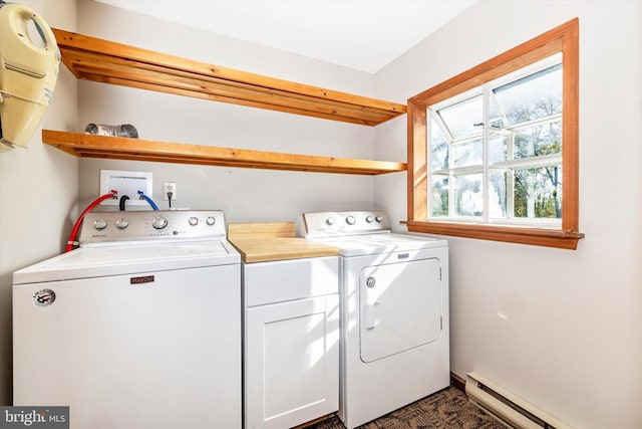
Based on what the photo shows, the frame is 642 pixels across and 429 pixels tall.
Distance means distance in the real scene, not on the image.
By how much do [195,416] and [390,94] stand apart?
2554mm

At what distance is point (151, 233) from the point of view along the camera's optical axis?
5.25 ft

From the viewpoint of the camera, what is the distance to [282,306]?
4.37 ft

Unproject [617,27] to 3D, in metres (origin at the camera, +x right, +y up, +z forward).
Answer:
(1.22, 0.77, 1.12)

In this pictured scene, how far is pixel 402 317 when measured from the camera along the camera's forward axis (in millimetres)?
1606

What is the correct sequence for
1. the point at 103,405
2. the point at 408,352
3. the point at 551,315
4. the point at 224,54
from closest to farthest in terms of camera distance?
the point at 103,405 < the point at 551,315 < the point at 408,352 < the point at 224,54

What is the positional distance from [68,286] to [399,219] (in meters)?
2.08

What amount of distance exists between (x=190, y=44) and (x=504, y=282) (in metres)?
2.57

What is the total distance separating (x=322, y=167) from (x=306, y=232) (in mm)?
501

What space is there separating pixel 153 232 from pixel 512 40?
2312 millimetres

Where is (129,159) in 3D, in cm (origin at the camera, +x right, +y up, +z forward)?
(-123, 35, 175)

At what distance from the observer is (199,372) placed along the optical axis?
3.94 ft

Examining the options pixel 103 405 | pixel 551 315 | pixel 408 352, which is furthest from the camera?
pixel 408 352

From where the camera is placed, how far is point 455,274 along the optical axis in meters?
1.84

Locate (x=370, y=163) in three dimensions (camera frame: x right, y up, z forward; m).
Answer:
(0.37, 0.38, 2.02)

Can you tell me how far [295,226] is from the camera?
2.21 metres

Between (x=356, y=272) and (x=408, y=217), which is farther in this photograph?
(x=408, y=217)

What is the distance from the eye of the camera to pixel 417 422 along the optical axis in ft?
4.97

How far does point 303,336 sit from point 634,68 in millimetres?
1821

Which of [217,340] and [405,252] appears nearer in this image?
[217,340]

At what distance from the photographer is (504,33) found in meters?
1.54

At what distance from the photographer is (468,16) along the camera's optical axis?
5.65 feet

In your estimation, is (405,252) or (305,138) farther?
(305,138)
